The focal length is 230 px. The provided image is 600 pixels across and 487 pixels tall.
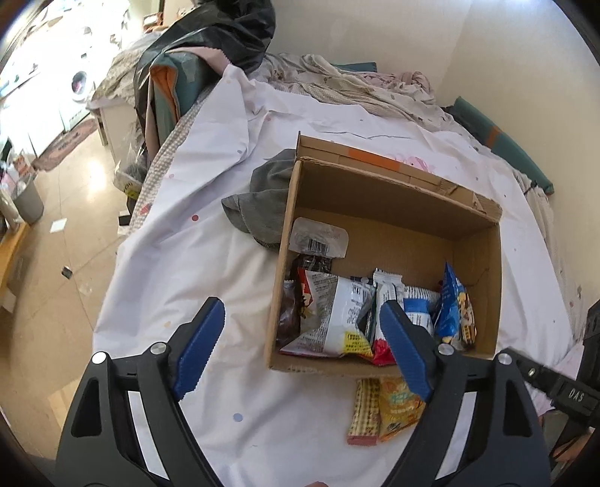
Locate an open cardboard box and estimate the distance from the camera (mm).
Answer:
[476, 296], 251 mm

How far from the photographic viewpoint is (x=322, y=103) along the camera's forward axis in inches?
27.63

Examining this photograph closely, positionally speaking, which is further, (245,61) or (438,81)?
(438,81)

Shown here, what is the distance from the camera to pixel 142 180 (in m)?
0.514

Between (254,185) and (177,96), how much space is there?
0.253 metres

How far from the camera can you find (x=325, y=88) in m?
0.781

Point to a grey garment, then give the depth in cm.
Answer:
(263,202), 31.9 cm

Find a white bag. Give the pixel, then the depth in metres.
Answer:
[334, 318], 0.202 metres

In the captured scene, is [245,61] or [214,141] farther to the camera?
[245,61]

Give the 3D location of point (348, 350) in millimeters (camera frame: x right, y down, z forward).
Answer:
(43, 102, 193)

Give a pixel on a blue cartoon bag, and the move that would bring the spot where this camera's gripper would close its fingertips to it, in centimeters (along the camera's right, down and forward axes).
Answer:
(456, 311), offset (17.5, 4.6, 8.0)

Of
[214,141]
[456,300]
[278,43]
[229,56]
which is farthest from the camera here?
[278,43]

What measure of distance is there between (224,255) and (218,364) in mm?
141

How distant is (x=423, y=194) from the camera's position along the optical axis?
0.217 m

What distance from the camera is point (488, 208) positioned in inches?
10.12

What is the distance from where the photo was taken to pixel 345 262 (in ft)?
0.936

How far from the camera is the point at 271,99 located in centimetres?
52.3

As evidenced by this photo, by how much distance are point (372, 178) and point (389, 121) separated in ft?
2.270

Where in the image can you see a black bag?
(210, 41)

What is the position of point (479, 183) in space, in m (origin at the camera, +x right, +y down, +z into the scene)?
(0.598, -0.189, 0.592)

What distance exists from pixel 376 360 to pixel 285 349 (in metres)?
0.088

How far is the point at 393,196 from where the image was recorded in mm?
234

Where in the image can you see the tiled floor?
(49, 232)
